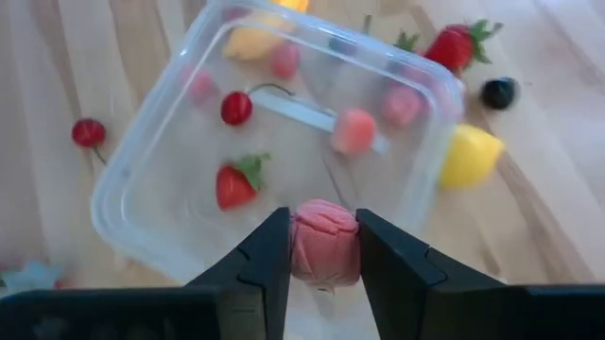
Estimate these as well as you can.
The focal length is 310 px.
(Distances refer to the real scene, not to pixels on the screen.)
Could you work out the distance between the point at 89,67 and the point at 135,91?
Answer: About 51 millimetres.
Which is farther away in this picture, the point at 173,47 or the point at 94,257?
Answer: The point at 173,47.
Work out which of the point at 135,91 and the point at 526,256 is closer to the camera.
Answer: The point at 526,256.
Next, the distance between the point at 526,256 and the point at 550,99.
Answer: About 126 millimetres.
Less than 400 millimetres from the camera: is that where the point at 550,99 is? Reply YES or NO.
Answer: YES.
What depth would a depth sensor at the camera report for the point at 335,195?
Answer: About 232 millimetres.
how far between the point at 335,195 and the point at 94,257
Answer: About 186 millimetres.
